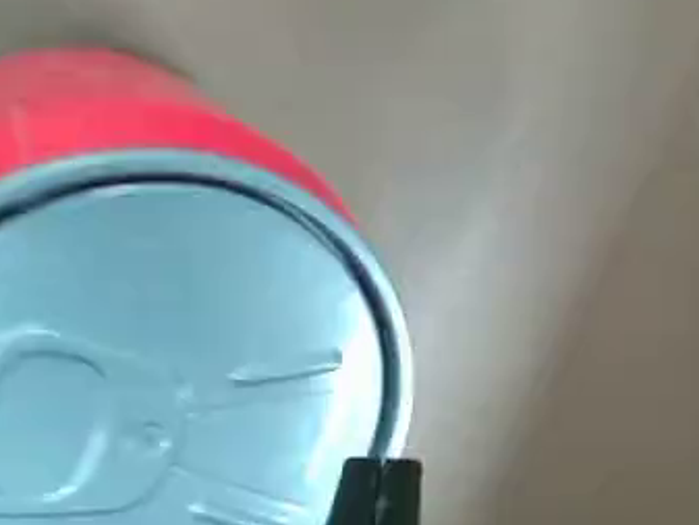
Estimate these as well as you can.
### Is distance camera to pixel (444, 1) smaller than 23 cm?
no

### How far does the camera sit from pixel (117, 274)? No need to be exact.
Depth: 22 cm.

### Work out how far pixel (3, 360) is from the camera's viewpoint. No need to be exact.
Around 22 cm.

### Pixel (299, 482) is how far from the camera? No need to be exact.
26 cm.

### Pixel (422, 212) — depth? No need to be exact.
It's roughly 49 cm from the lens.

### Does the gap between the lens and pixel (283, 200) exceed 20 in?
no

